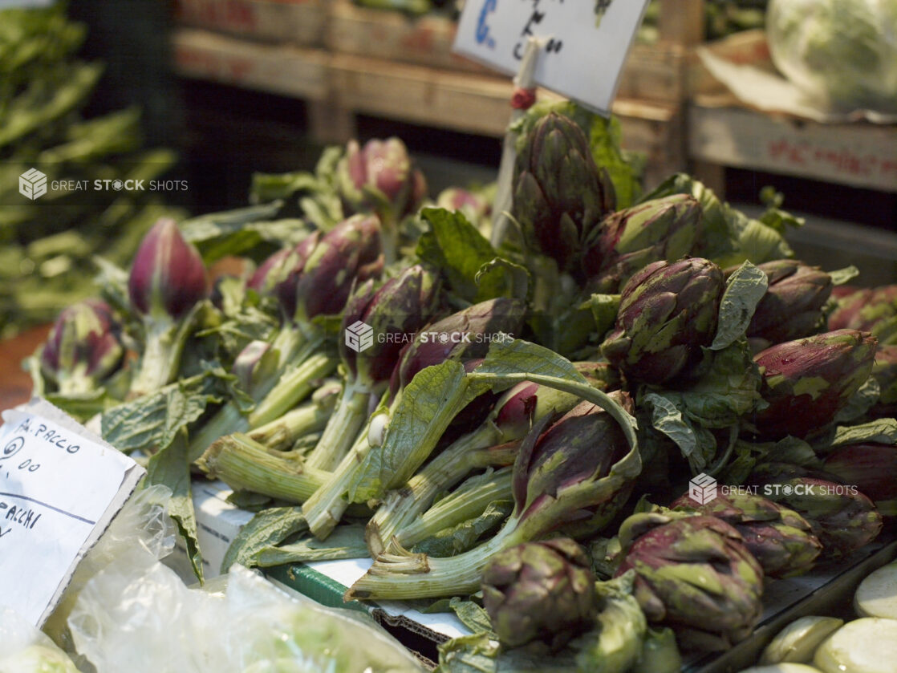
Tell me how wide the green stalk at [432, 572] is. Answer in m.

About 0.03m.

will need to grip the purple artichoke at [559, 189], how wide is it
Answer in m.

About 0.07m.

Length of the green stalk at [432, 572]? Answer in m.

About 0.12m.

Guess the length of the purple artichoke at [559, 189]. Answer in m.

About 0.12m.

